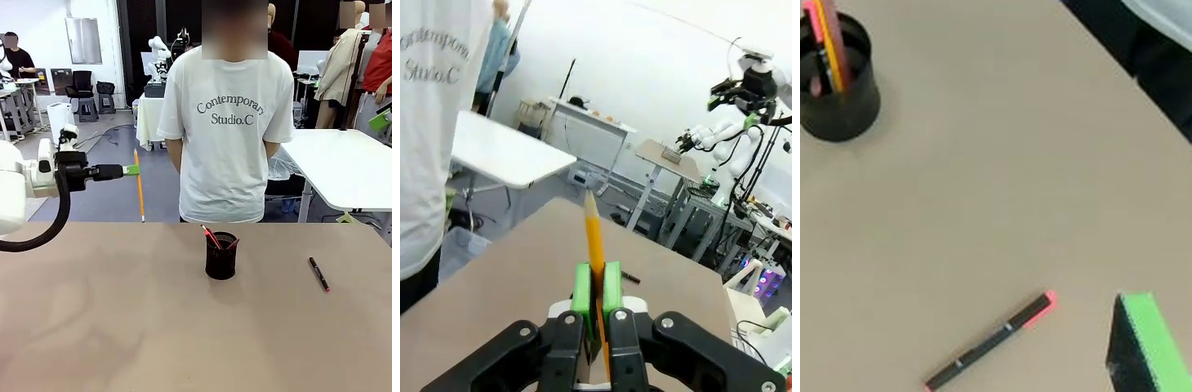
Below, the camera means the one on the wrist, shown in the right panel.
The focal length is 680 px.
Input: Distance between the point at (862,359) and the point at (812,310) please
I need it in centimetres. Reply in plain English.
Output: 6.2 centimeters
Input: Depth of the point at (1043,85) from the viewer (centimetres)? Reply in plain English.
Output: Maybe 65.7 centimeters.
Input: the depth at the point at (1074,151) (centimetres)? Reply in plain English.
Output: That's 63.8 centimeters.
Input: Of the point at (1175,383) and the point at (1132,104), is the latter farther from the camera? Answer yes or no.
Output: Yes
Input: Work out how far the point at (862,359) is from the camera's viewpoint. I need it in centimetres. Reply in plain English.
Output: 56.3 centimeters.
